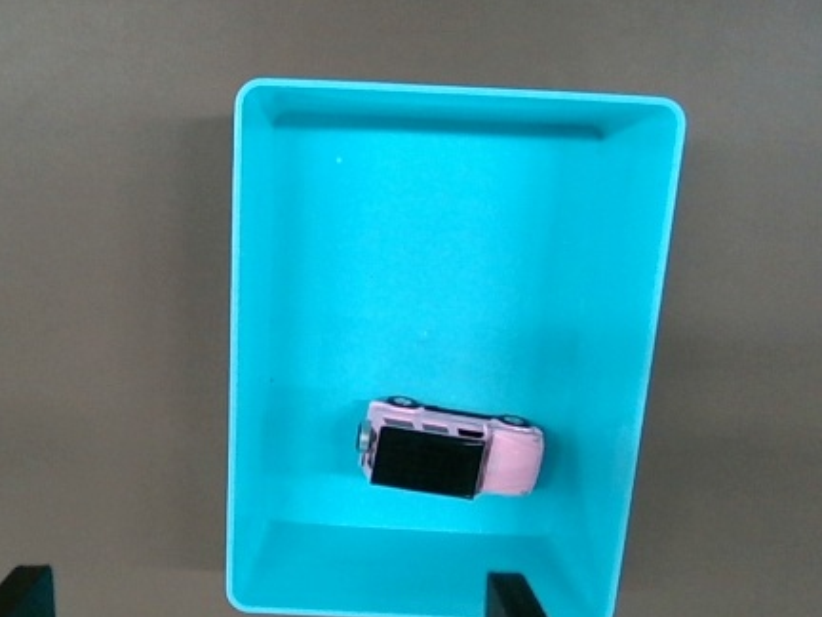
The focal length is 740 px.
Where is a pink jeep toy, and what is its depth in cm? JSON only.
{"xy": [419, 448], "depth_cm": 48.2}
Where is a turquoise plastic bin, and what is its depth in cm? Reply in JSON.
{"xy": [453, 248], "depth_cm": 50.4}
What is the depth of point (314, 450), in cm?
54.0
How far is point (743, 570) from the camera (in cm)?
54.7
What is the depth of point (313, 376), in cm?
52.7
